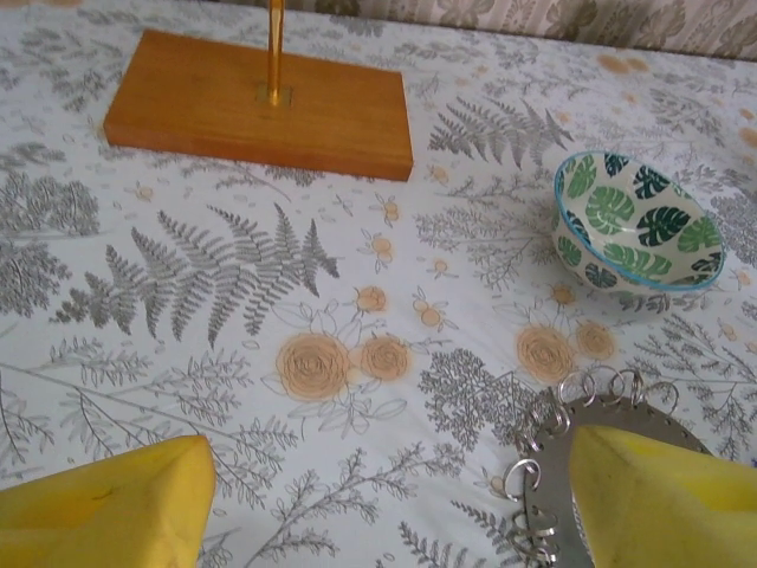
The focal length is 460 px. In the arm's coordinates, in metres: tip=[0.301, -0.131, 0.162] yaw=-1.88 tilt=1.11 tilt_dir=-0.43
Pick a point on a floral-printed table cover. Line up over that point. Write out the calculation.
Floral-printed table cover: at (361, 336)
Going straight down, the gripper lands at: (317, 550)
Error right in the picture: about 0.016 m
Error up in the picture: about 0.111 m
Picture right, in the arm's axes = (cos(yaw), sin(yaw)) = (cos(-1.88), sin(-1.88)) = (-0.304, -0.953)
Picture up, in the arm's axes = (-sin(yaw), cos(yaw)) = (0.953, -0.304)
Move = error right * picture right + error up * picture up = 0.016 * (-0.304, -0.953) + 0.111 * (0.953, -0.304) = (0.101, -0.049) m
Goal = tip + move = (0.301, -0.131) + (0.101, -0.049) = (0.402, -0.180) m
Length of the move = sqrt(0.101^2 + (-0.049)^2) = 0.112 m
Lined up before the move (within 0.02 m)? 0.112 >= 0.02, so no
